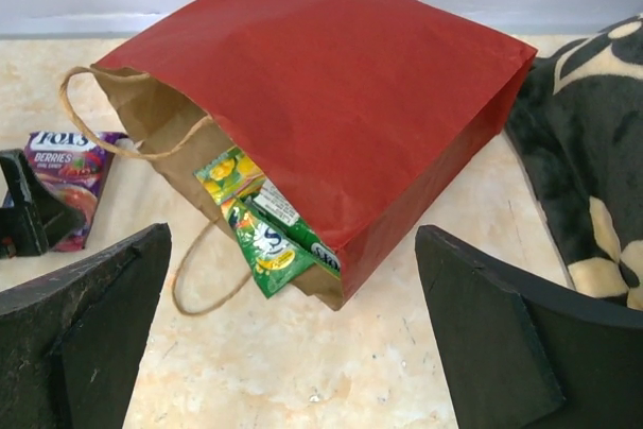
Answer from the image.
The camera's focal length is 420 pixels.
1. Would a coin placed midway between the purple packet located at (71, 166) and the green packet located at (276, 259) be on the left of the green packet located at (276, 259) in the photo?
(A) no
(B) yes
B
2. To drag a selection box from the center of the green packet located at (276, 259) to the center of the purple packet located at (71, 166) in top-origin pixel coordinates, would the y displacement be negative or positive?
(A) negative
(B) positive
A
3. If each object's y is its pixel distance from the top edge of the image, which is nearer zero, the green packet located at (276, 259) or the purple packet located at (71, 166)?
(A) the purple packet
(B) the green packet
A
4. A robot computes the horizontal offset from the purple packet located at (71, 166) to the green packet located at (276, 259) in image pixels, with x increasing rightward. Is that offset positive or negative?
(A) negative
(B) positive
B
